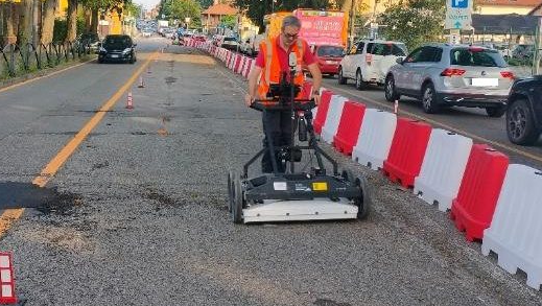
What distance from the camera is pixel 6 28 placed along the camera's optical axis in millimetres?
41462

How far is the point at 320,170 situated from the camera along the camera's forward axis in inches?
249

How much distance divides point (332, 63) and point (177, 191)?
75.2 ft

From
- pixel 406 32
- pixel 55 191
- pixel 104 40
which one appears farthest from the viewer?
pixel 406 32

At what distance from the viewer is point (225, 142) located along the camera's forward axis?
1064 cm

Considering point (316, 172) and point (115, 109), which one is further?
point (115, 109)

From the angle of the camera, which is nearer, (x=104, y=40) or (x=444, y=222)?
(x=444, y=222)

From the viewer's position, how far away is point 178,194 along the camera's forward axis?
7172mm

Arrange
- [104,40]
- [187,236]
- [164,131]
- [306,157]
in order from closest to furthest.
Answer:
1. [187,236]
2. [306,157]
3. [164,131]
4. [104,40]

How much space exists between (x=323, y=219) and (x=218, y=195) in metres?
1.34

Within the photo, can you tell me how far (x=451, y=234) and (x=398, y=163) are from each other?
2.23m

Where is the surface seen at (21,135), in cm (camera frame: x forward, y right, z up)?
(1087, -381, 27)

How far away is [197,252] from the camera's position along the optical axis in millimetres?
5314

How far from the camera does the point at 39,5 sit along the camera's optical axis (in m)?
42.1

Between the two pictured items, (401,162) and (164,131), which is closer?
(401,162)

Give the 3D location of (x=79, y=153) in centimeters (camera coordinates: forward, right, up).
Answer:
(938, -251, 0)

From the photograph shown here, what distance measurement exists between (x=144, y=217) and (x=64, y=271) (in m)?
1.49

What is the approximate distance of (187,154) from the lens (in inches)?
377

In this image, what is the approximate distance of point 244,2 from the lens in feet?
203

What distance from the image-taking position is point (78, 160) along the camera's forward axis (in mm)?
8861

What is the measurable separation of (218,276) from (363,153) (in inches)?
194

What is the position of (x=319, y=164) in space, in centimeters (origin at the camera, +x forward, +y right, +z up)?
(627, 42, -10)

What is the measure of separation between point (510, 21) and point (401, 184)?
58.0m
